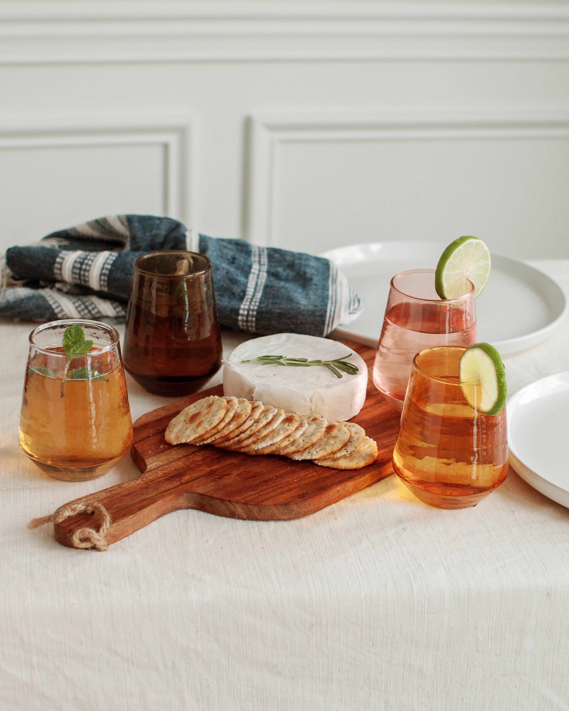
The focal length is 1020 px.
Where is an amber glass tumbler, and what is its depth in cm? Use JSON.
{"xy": [447, 436], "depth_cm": 73.6}
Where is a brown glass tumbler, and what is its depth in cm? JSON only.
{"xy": [171, 323], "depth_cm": 86.3}
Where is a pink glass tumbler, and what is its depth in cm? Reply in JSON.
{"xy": [417, 329], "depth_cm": 85.4}
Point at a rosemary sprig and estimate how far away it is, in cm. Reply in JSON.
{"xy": [306, 363], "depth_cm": 88.2}
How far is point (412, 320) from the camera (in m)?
0.856
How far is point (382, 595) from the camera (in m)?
0.717
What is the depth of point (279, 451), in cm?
80.2
